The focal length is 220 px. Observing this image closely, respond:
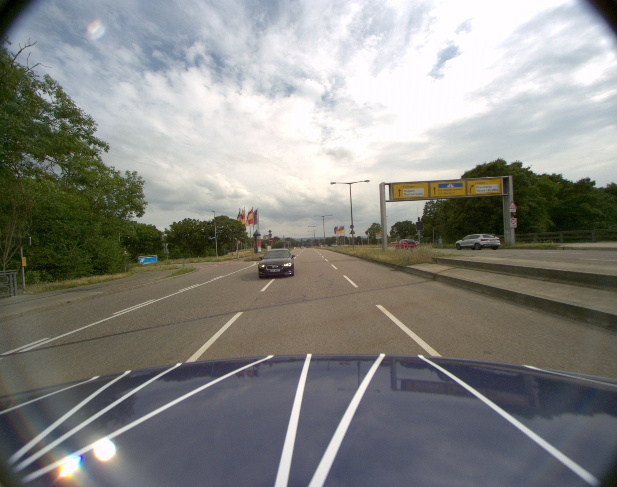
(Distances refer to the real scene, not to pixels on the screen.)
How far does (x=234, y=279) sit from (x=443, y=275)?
10.1 meters

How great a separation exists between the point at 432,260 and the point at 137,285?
15.4 metres

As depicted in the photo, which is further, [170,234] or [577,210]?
[170,234]

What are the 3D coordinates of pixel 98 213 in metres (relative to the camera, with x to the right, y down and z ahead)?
(-17.25, -2.68, 17.71)

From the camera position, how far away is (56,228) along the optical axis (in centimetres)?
1197

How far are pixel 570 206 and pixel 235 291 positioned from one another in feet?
167

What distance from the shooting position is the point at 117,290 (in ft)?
33.4

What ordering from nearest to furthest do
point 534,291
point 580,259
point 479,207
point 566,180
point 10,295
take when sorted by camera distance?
point 534,291, point 10,295, point 580,259, point 479,207, point 566,180

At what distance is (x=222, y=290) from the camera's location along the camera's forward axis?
8.86 m

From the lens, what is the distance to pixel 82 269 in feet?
43.1

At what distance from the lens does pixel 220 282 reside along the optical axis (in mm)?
11255

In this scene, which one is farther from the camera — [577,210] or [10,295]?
[577,210]

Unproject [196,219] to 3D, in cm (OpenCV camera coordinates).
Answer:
(-3317, -770, 6370)

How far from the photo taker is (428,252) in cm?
1318

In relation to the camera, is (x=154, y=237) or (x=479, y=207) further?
(x=154, y=237)

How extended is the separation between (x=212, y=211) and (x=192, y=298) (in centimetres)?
3281

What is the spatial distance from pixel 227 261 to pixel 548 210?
2028 inches

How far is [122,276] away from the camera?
15.6 meters

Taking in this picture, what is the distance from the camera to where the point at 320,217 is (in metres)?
66.5

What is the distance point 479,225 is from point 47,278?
43.9 m

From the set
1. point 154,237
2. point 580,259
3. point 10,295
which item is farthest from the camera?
point 154,237

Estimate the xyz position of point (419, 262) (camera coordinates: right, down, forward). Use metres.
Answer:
(5.74, 0.88, 11.36)

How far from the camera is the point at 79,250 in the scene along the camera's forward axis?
521 inches
